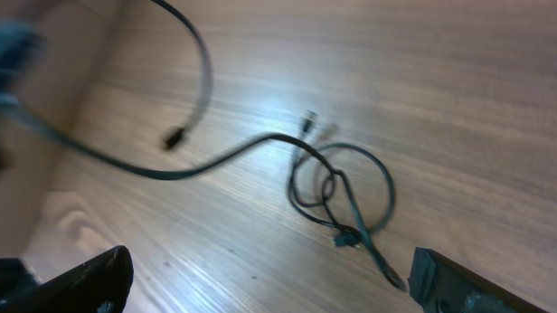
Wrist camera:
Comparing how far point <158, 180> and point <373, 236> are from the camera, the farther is point <158, 180>.
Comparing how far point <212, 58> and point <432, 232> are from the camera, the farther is point <212, 58>.
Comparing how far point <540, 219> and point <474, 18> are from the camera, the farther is point <474, 18>.
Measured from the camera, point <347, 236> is 40 cm away.
